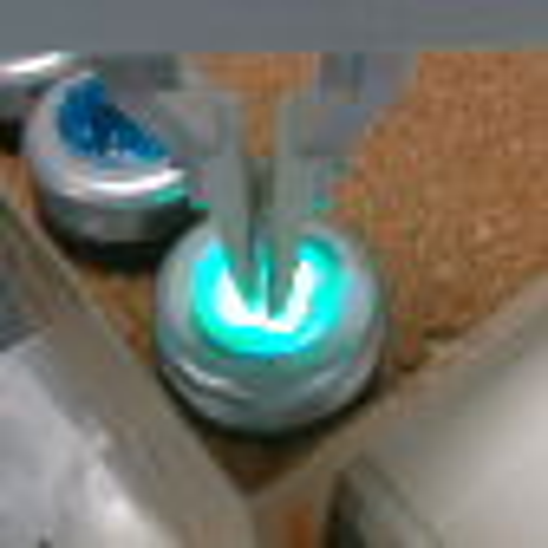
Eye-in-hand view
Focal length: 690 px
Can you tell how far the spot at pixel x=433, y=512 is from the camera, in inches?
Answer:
In camera coordinates, the spot at pixel x=433, y=512 has a depth of 11.7 inches.
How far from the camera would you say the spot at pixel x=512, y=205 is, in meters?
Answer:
Looking through the camera, the spot at pixel x=512, y=205 is about 0.250 meters away.
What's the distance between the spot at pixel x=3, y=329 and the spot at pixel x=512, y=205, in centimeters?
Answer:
A string stretched from the spot at pixel x=3, y=329 to the spot at pixel x=512, y=205 would measure 117.9 centimeters.
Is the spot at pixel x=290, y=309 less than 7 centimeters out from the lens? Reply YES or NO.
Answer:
NO.
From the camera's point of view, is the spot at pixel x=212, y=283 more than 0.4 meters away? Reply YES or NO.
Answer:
NO.
